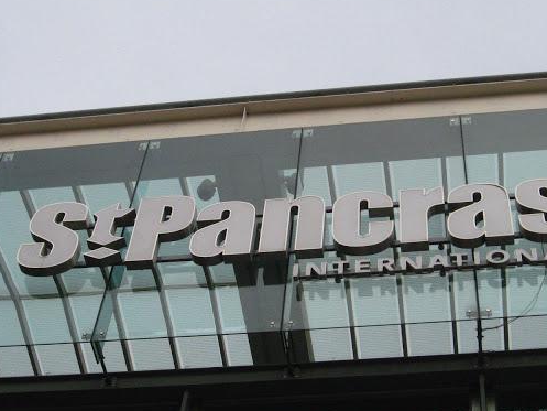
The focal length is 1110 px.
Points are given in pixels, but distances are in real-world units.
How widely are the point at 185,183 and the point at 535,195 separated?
166 inches

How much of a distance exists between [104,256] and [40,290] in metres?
0.80

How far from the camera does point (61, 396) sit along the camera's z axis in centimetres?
1163

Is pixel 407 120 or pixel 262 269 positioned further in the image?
pixel 407 120

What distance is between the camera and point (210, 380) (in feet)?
37.6

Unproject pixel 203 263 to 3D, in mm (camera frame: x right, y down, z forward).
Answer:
(-784, 650, 12340)

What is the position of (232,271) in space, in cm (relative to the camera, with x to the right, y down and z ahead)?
(-45, 73, 1218)

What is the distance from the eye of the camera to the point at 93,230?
12990 millimetres

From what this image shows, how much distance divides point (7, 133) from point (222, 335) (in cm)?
558

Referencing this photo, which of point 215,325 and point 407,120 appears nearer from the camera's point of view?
point 215,325

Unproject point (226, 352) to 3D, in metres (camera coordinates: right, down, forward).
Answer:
(-0.49, 1.52, 11.52)

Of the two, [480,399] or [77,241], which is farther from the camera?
[77,241]

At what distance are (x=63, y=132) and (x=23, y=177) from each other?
4.23 feet

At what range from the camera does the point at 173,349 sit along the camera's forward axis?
1162 centimetres

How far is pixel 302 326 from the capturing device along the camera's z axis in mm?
11496

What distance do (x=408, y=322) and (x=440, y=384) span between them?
0.70 m

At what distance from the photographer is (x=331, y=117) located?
49.0 feet

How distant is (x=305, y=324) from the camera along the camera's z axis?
11.5 m

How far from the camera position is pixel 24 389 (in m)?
11.7

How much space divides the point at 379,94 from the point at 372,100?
126 mm

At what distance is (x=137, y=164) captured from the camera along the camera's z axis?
14.2m
